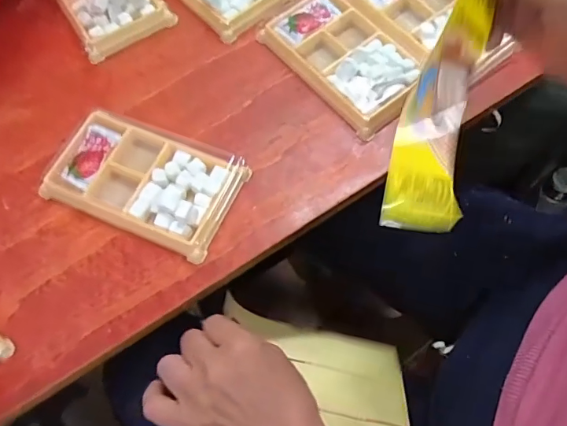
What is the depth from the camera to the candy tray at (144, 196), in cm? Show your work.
Edges: (65, 145), (226, 215)
Physical span across the view ~ 12.9 cm
Span in pixels = sqrt((226 - 65)**2 + (215 - 145)**2) = 176 px
Focal length ~ 450 px
Depth = focal length * physical span / span in pixels = 450 * 12.9 / 176 = 33.0 cm
